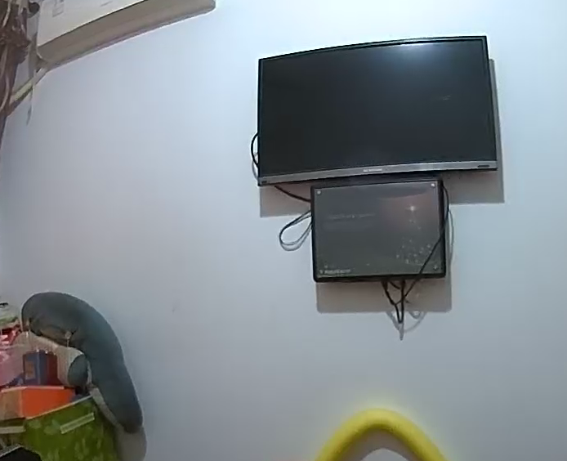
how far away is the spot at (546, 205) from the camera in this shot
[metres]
That's 1.362 metres.
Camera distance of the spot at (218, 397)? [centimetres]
Somewhere near 165.1 centimetres.
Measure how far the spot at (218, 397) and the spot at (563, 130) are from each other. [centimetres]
Somewhere around 141.8 centimetres.
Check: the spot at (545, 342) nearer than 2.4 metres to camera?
yes
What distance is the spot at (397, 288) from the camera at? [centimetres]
It's roughly 148.8 centimetres from the lens.
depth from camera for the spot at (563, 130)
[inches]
Roughly 53.8 inches from the viewpoint.
